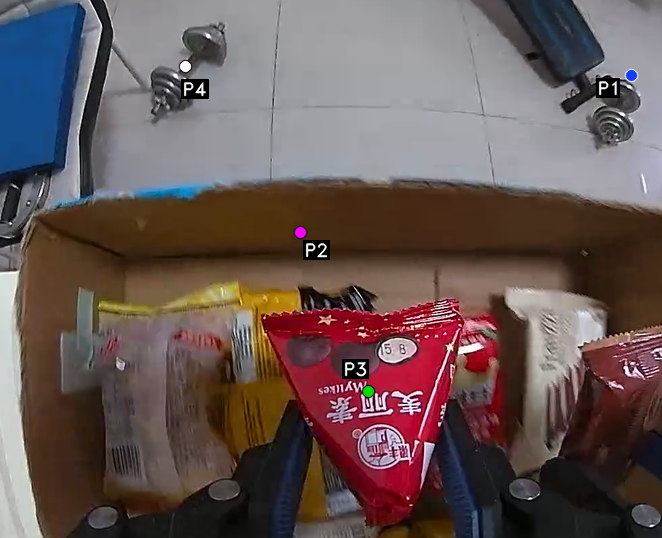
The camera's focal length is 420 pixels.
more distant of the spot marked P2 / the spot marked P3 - the spot marked P2
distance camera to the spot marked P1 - 46 in
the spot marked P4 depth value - 40 in
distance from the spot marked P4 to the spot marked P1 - 61 in
